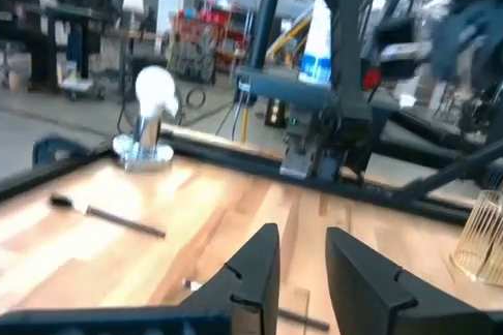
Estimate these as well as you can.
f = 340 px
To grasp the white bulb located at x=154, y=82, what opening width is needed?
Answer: 5.9cm
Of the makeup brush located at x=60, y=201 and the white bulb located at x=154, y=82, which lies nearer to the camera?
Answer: The makeup brush
